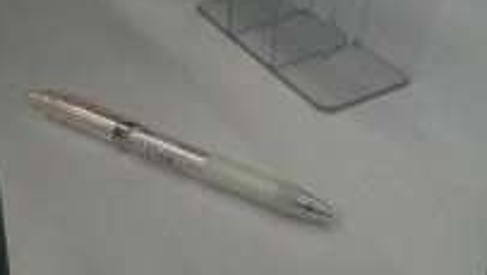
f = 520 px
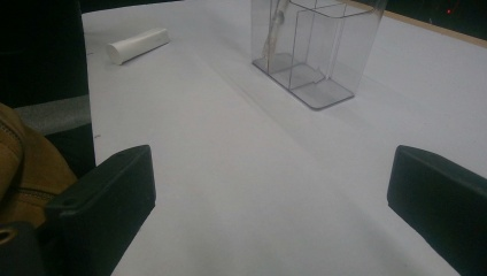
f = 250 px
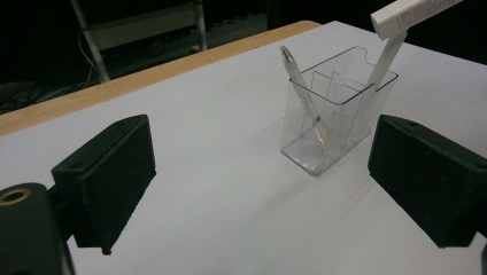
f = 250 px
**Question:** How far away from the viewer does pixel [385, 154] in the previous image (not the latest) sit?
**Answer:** 20.2 centimeters

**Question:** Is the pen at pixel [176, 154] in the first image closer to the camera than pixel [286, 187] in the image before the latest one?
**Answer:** nope

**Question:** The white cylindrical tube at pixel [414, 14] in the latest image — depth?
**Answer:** 20.7 centimeters

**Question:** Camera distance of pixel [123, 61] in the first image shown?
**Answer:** 27.3 centimeters

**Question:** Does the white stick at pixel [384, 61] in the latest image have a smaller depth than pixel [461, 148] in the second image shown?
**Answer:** nope

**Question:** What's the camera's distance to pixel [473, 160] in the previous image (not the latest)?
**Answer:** 19.7 centimeters

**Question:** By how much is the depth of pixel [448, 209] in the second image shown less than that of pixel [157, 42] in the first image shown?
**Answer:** 22.1 centimeters

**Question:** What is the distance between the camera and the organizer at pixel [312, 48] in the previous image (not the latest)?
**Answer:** 21.5 centimeters

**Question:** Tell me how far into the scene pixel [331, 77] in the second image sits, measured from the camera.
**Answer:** 22.5 centimeters

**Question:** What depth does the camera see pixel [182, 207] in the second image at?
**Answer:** 16.7 centimeters

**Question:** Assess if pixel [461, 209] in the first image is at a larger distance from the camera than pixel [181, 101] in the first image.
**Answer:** nope

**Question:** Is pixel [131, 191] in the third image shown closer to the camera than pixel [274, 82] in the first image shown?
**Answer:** yep

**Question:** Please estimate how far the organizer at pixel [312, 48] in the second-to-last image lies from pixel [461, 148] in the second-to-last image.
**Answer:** 15.0 centimeters

